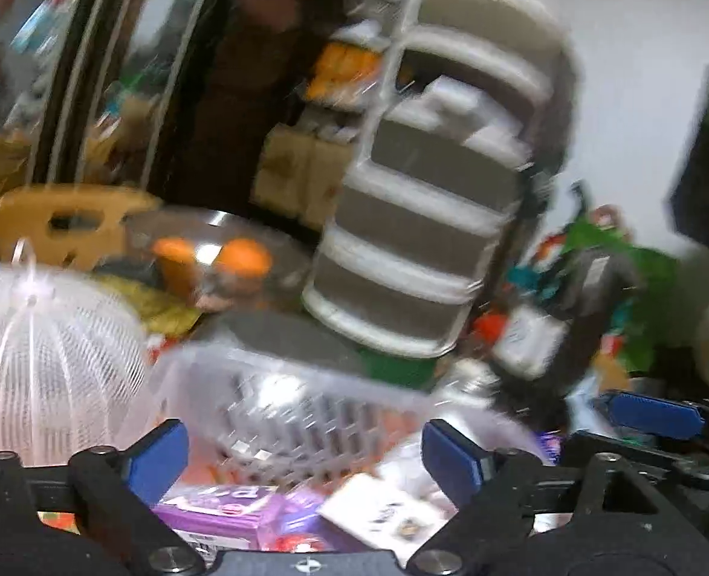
Estimate the camera's range to the purple box @ (220, 512). Give it in centimeters. Return JSON.
Answer:
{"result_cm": 18.2}
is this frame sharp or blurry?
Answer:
blurry, especially the background
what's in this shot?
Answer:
A gripper with blue pads over a translucent plastic basket of small packages, with a mesh dome, a bowl of orange items and a tiered container stack behind it.
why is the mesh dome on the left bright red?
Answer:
it's not red, it's white
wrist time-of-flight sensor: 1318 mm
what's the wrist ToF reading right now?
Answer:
1318 mm
